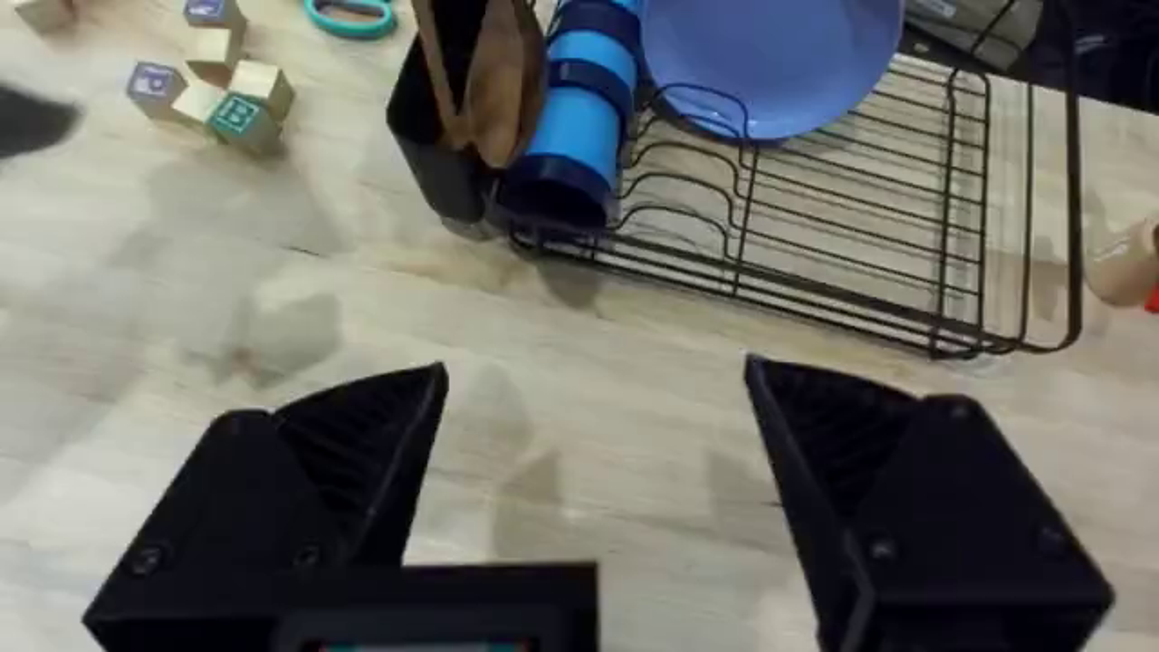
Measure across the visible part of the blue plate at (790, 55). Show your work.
True size ~ 16.7 cm
Edge pixels: (649, 69), (886, 69)
Apparent size = 886 - 649 = 237 px
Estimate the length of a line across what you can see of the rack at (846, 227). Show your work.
True size ~ 39.4 cm
Edge pixels: (502, 217), (1080, 205)
Apparent size = sqrt((1080 - 502)**2 + (217 - 205)**2) = 578 px
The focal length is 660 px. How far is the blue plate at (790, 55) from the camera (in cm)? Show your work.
Depth = focal length * true size / apparent size = 660 * 16.7 / 237 = 46.5 cm
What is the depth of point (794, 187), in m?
0.54
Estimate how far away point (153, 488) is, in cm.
42.8
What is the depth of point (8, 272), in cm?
46.3
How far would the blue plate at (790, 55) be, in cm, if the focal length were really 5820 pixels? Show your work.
Depth = focal length * true size / apparent size = 5820 * 16.7 / 237 = 410.1 cm
